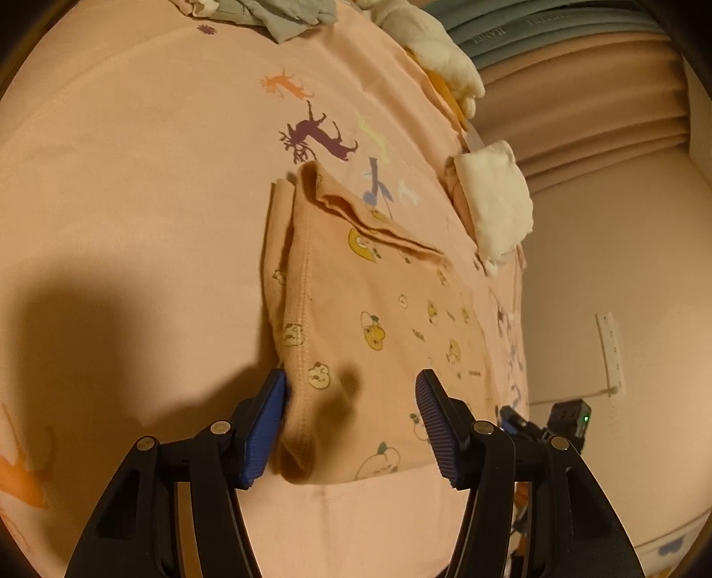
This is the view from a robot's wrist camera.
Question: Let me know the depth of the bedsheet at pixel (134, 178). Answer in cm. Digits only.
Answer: 9.2

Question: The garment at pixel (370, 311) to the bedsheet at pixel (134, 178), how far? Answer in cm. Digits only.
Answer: 16.7

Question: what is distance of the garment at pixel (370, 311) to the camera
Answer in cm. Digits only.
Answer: 18.6

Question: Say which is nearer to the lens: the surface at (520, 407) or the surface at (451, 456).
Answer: surface at (451, 456)

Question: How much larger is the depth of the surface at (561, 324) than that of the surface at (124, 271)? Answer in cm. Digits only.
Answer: 94.4

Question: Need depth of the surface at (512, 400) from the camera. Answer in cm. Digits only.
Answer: 57.1

